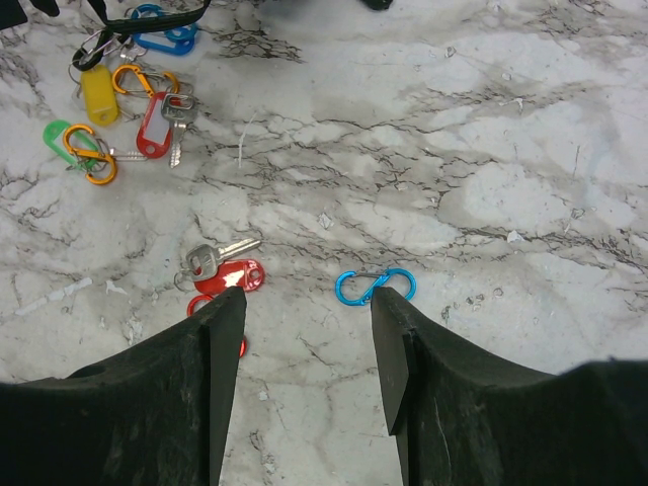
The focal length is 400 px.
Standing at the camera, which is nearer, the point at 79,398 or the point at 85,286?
the point at 79,398

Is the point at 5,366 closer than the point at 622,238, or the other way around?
the point at 622,238

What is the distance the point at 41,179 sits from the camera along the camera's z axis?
0.970 ft

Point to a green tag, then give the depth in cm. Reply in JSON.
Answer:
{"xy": [56, 133], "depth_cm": 29.6}

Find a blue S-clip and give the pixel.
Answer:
(373, 284)

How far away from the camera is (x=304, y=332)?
0.264 metres

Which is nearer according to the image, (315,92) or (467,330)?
(467,330)

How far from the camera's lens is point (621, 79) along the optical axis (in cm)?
25.9

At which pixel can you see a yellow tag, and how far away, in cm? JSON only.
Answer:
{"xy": [97, 96], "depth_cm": 29.1}

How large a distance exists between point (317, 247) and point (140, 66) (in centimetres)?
19.2

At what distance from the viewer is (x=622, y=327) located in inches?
9.62

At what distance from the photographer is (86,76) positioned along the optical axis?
29.4 cm

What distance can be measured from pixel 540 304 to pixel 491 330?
35 millimetres

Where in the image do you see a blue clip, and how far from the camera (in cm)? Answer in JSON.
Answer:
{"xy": [163, 42], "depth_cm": 29.4}

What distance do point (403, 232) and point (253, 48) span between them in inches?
6.76

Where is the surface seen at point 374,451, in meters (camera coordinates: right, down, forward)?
(0.031, 0.131, 0.252)

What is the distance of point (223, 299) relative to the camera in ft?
0.410

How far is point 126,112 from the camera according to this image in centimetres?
29.3

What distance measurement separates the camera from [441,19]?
0.276 m

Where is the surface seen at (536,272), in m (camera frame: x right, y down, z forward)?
(0.134, 0.018, 0.253)

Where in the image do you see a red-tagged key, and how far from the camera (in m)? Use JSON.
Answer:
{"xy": [225, 274], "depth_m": 0.270}

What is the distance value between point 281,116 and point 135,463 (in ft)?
0.820
